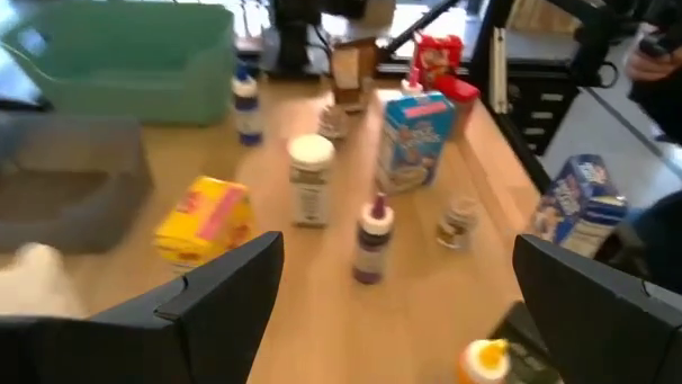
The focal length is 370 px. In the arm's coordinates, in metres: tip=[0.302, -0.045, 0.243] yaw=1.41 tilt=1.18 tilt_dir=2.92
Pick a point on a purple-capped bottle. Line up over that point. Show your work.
Purple-capped bottle: at (376, 216)
Spot straight below the gripper: below the picture
Gap right in the picture ≈ 0.022 m
Gap up in the picture ≈ 0.158 m
Picture right, in the arm's axes = (cos(yaw), sin(yaw)) = (cos(1.41), sin(1.41)) = (0.160, 0.987)
Picture up, in the arm's axes = (-sin(yaw), cos(yaw)) = (-0.987, 0.160)
Move = gap right * picture right + gap up * picture up = 0.022 * (0.160, 0.987) + 0.158 * (-0.987, 0.160) = (-0.152, 0.047) m
Target = tip + move = (0.302, -0.045) + (-0.152, 0.047) = (0.150, 0.002) m
Distance to move = sqrt((-0.152)^2 + 0.047^2) = 0.159 m
Lined up already (within 0.02 m)? 0.159 >= 0.02, so no
